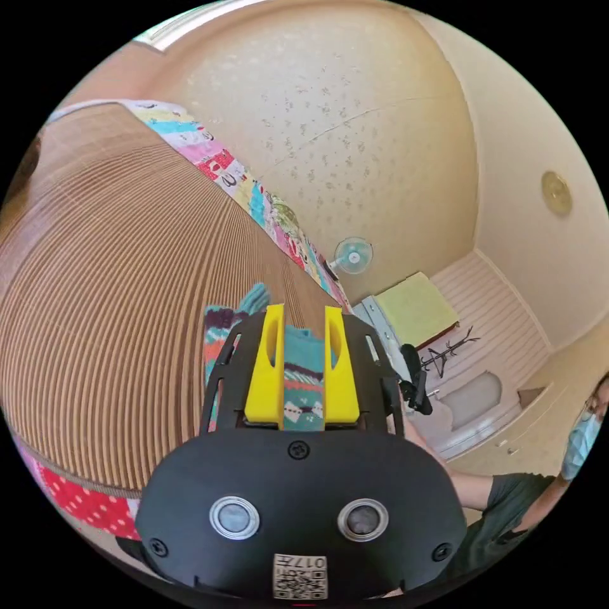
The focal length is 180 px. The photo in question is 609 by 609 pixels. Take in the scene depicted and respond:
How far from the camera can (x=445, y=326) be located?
232.3 centimetres

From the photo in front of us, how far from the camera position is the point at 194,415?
21.6 centimetres

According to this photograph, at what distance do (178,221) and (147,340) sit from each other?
13.71 inches

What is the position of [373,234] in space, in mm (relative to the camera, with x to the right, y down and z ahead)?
(876, -996, 2128)

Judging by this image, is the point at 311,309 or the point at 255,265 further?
the point at 311,309

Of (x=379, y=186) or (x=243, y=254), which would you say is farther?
(x=379, y=186)

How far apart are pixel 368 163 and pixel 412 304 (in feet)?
7.320

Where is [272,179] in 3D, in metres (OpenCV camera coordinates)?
(-0.325, -1.250, 1.429)

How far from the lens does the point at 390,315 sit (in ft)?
9.283

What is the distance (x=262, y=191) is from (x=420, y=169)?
1.822 metres

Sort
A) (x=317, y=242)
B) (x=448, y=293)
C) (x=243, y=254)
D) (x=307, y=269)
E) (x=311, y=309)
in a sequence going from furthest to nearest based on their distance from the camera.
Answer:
1. (x=448, y=293)
2. (x=317, y=242)
3. (x=307, y=269)
4. (x=311, y=309)
5. (x=243, y=254)

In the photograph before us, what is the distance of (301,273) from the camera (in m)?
1.126

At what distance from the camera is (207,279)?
1.308 ft

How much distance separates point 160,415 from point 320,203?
79.92 inches

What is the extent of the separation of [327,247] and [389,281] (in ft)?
4.783

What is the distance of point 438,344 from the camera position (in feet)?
8.442

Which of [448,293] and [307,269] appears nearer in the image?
[307,269]

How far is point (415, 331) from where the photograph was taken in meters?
2.533

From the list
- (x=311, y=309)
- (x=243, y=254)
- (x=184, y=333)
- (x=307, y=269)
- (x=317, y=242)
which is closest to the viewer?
(x=184, y=333)

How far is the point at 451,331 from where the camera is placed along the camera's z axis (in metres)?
2.526

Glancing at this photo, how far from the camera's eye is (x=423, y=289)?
2704 mm

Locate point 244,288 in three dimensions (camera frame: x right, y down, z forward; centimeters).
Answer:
(-18.7, -6.5, 52.0)

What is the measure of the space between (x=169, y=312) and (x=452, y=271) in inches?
165.57
